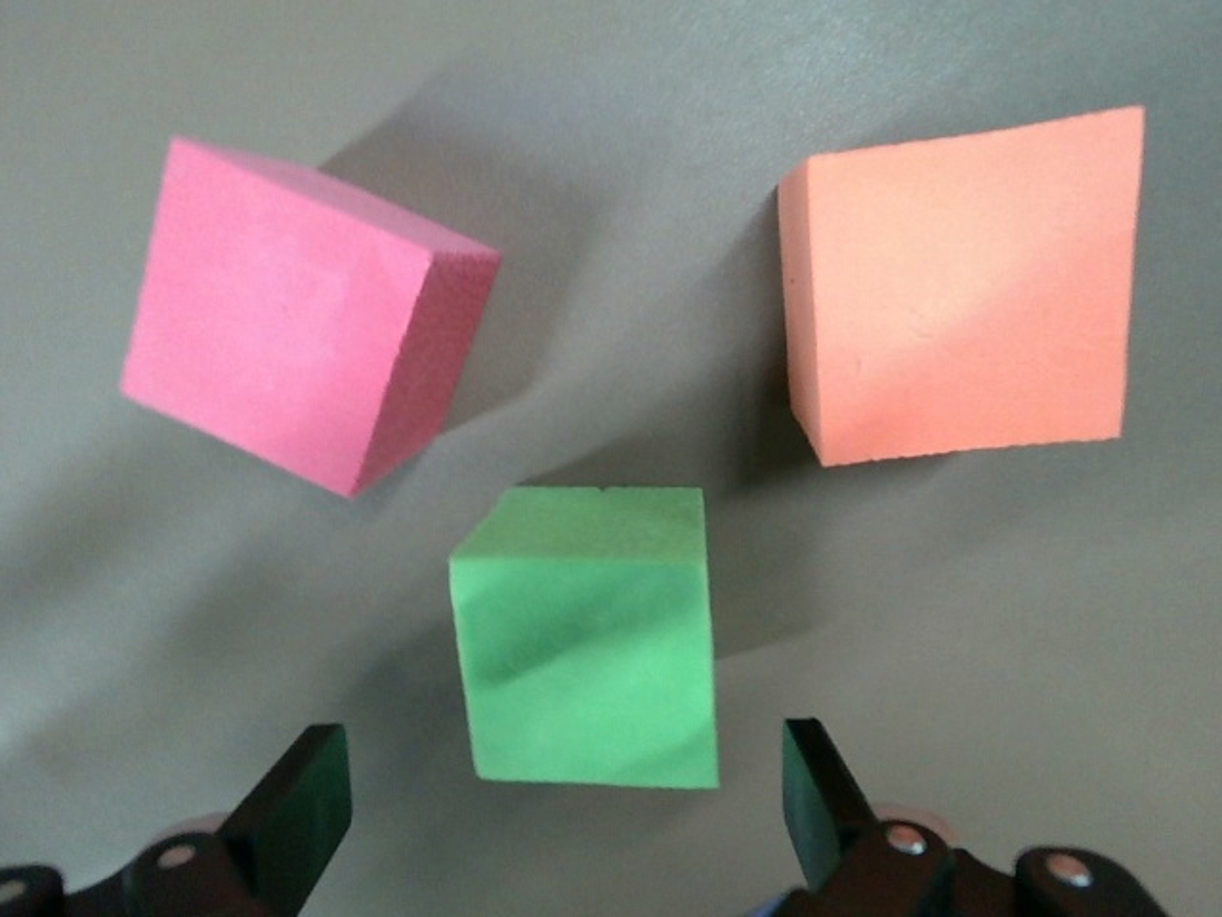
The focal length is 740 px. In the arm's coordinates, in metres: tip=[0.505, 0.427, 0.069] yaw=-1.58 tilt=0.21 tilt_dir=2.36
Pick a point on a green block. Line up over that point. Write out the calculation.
Green block: pixel (589, 640)
Spot straight below the gripper: (576, 700)
Offset right in the picture: about 0.003 m
Offset up in the picture: about 0.015 m
Picture right, in the arm's axes = (cos(yaw), sin(yaw)) = (cos(-1.58), sin(-1.58)) = (-0.009, -1.000)
Picture up, in the arm's axes = (-sin(yaw), cos(yaw)) = (1.000, -0.009)
Move = offset right * picture right + offset up * picture up = 0.003 * (-0.009, -1.000) + 0.015 * (1.000, -0.009) = (0.015, -0.003) m
New position = tip + move = (0.505, 0.427) + (0.015, -0.003) = (0.520, 0.424) m
Distance to move = sqrt(0.015^2 + (-0.003)^2) = 0.015 m
Already lined up (within 0.02 m)? 0.015 < 0.02, so yes
